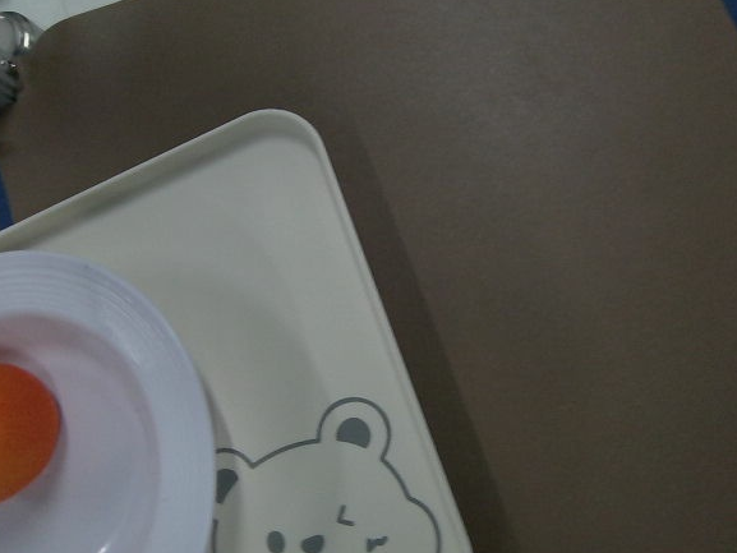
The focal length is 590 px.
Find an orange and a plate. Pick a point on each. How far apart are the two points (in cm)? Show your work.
Orange: at (23, 413), depth ≈ 27.5 cm
Plate: at (109, 528), depth ≈ 27.6 cm
Difference in the image plane ≈ 6.7 cm
Depth difference = 27.6 - 27.5 = 0.1 cm
Straight-line distance = √(difference in the image plane² + depth difference²) = √(6.7² + 0.1²) = 6.7 cm
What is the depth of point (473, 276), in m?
0.276
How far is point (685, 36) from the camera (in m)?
0.282
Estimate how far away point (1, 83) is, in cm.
33.6
